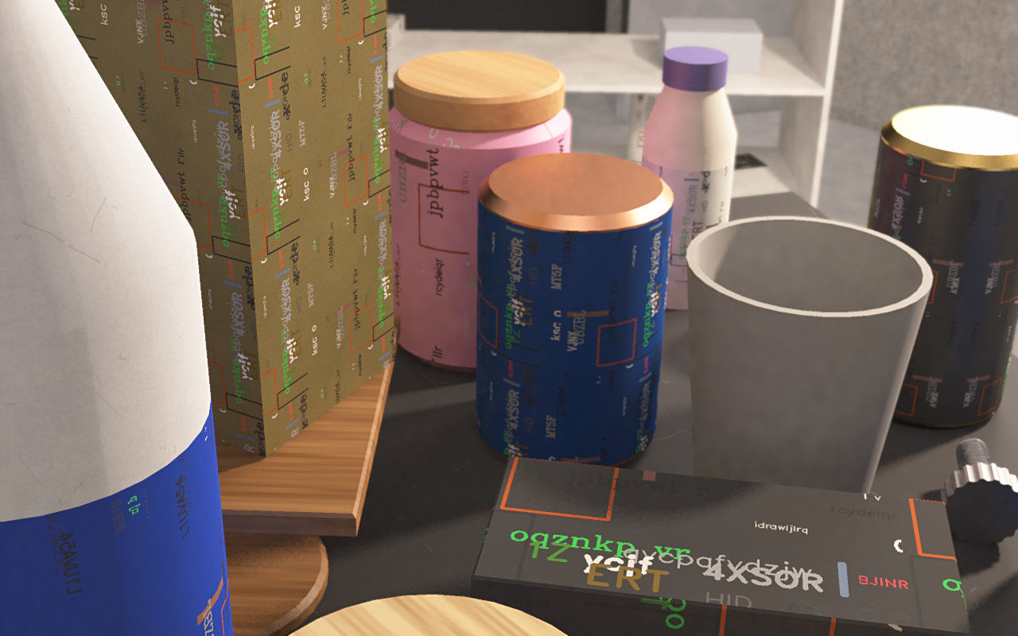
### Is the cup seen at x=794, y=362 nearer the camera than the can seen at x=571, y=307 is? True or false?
true

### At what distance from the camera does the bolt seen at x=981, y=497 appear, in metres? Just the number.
0.491

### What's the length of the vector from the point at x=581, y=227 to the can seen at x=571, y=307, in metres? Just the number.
0.031

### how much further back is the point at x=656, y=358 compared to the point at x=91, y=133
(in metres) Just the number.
0.287

